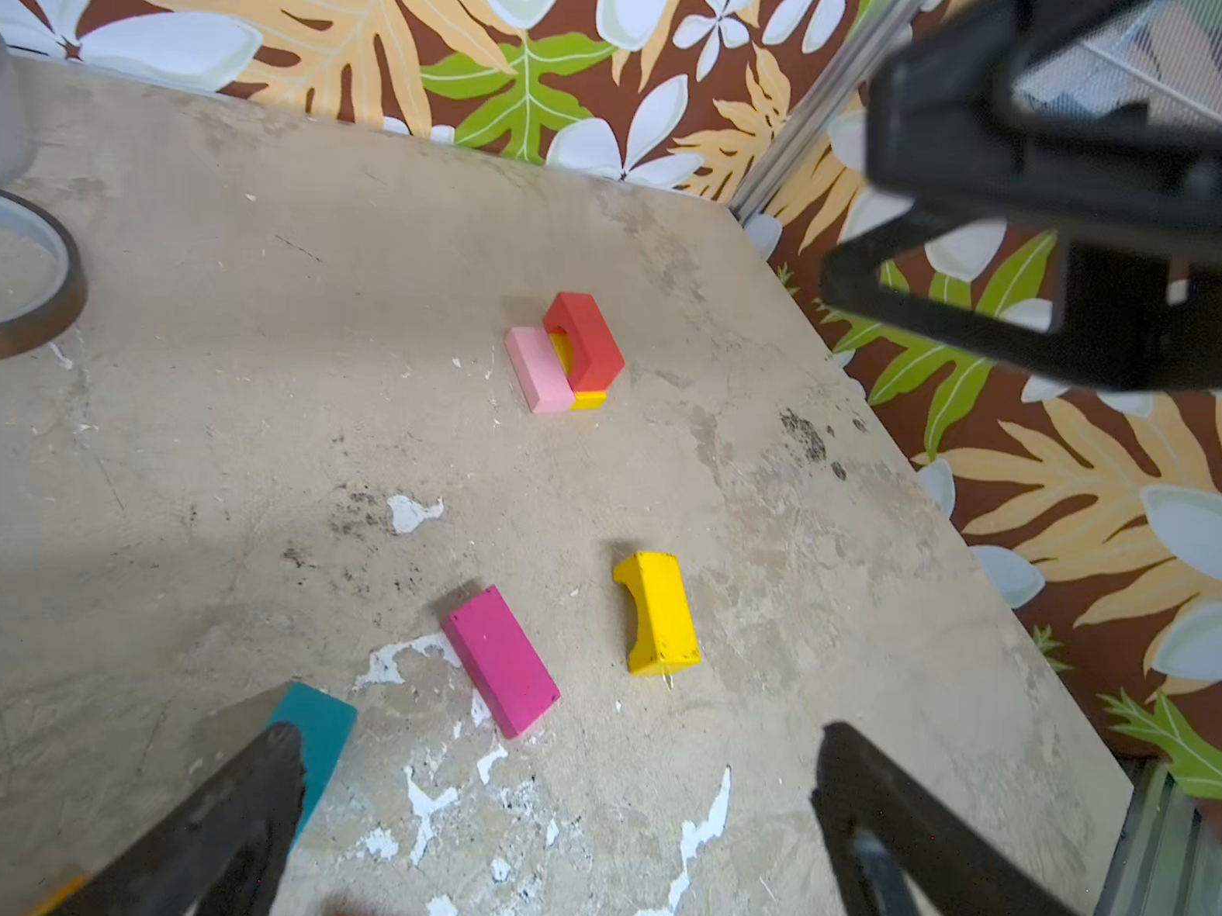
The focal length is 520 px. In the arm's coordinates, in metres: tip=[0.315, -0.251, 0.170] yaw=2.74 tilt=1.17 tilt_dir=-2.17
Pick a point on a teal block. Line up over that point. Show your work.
Teal block: pixel (317, 734)
Spot straight below the gripper: (383, 835)
Gap right in the image ~ -0.034 m
Gap up in the image ~ 0.028 m
Image right, in the arm's axes = (cos(yaw), sin(yaw)) = (cos(2.74), sin(2.74)) = (-0.920, 0.391)
Image up, in the arm's axes = (-sin(yaw), cos(yaw)) = (-0.391, -0.920)
Move = gap right * image right + gap up * image up = -0.034 * (-0.920, 0.391) + 0.028 * (-0.391, -0.920) = (0.020, -0.039) m
Goal = tip + move = (0.315, -0.251) + (0.020, -0.039) = (0.335, -0.290) m
Distance to move = sqrt(0.020**2 + (-0.039)**2) = 0.044 m
Lined up to begin with (within 0.02 m)? 0.044 >= 0.02, so no
